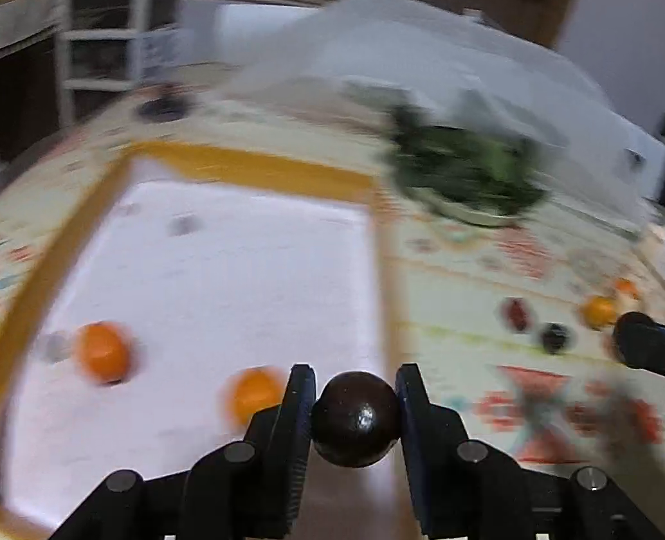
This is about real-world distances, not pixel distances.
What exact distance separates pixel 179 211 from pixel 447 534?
1.046 ft

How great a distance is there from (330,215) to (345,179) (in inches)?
1.40

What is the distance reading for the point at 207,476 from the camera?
0.233 ft

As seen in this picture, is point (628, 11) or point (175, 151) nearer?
point (175, 151)

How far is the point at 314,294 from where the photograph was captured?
0.942 ft

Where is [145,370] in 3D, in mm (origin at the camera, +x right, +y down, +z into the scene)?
(-113, 60, 213)

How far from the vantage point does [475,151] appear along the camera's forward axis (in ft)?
1.31

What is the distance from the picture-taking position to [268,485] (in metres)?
0.07

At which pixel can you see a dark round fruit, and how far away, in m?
[356,420], 0.100 m

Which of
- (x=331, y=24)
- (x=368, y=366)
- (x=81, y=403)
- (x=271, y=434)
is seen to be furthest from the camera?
(x=331, y=24)

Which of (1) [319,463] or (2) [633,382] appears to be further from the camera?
(2) [633,382]

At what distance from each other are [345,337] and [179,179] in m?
0.22

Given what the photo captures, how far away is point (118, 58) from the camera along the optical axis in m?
1.14

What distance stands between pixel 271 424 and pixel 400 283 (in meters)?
0.24

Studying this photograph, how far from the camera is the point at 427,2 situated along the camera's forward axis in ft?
4.11

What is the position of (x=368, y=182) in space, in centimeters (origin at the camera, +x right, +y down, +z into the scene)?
(3.2, -7.9, 35.0)

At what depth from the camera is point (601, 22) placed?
1055 millimetres

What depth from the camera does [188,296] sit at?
26.1 cm

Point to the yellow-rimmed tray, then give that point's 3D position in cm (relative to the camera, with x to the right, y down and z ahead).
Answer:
[57,249], at (-18.9, -1.4, 22.4)
